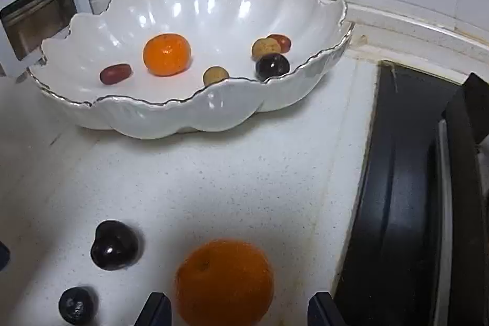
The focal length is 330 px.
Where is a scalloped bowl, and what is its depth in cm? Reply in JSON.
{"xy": [181, 112], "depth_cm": 17.6}
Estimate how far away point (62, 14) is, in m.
0.38
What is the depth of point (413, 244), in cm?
17.0
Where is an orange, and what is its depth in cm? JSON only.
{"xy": [224, 286], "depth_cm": 13.0}
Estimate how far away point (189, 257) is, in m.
0.15
